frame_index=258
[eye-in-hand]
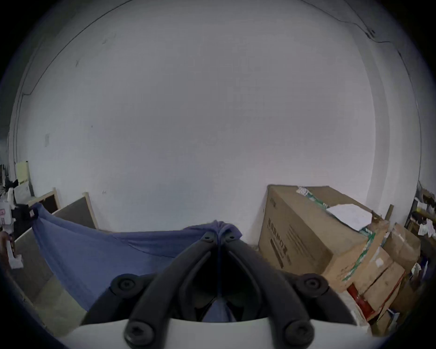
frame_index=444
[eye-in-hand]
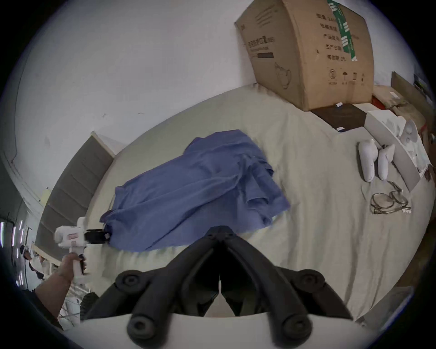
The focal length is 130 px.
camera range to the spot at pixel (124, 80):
623 mm.
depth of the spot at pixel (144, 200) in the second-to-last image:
832 mm.
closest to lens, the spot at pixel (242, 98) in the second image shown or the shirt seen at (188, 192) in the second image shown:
The shirt seen at (188, 192) in the second image shown.
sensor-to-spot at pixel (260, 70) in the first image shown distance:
625 mm.
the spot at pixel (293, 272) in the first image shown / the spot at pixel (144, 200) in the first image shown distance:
964 mm.
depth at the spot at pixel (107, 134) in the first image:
711 mm.
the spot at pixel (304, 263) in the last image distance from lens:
141 mm.
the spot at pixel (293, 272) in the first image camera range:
400 mm.
